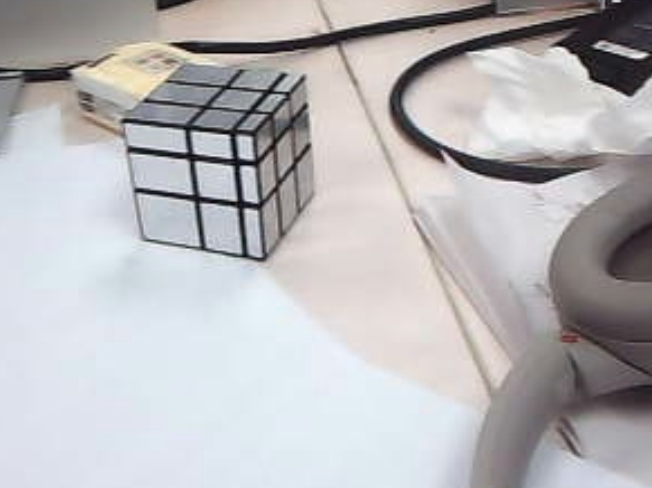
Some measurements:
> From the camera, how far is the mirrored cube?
38.4 cm
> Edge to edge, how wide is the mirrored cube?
7.7 cm
